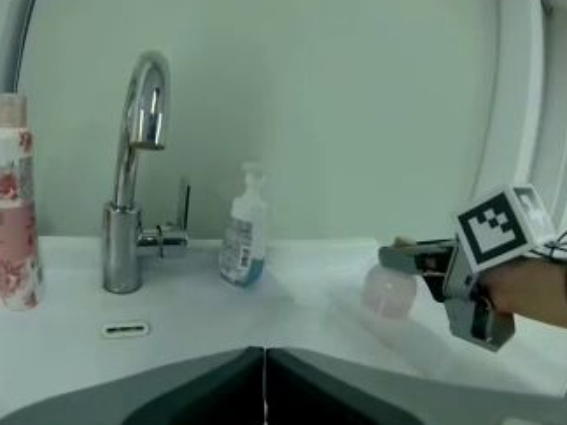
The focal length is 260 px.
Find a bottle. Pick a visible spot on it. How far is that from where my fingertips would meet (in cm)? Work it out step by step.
Where the fingertips would meet: pixel (282, 344), depth ≈ 11.0 cm
Bottle: pixel (245, 240), depth ≈ 34.1 cm
Ahead = object depth − fingertip depth = 34.1 − 11.0 = 23.1 cm
Right of the fingertips ≈ -3.2 cm
Down from the fingertips ≈ -3.0 cm
Straight-line distance = √(ahead² + right² + down²) = √(23.1² + (-3.2)² + (-3.0)²) = 23.5 cm
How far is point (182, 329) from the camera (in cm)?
29.3
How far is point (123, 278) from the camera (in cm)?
29.4
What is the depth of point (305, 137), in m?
0.594
